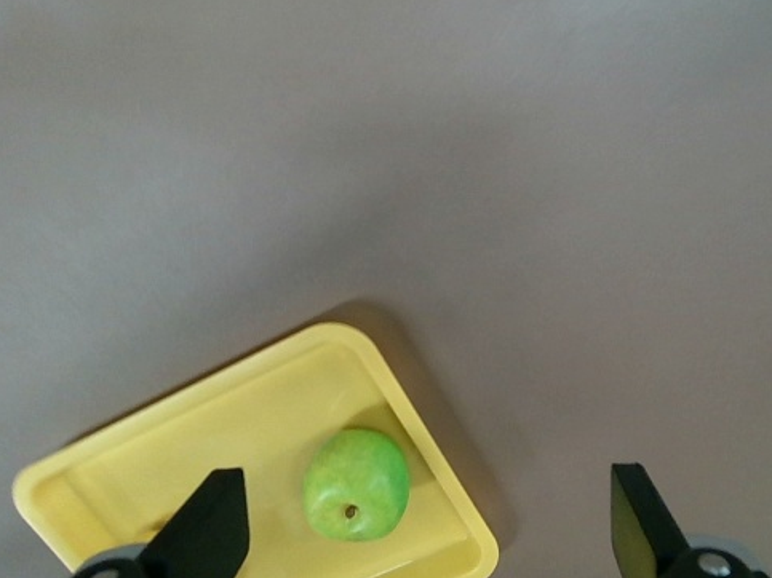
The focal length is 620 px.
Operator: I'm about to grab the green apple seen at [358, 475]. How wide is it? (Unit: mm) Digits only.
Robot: 76
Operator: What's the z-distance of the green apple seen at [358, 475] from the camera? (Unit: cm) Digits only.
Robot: 44.1
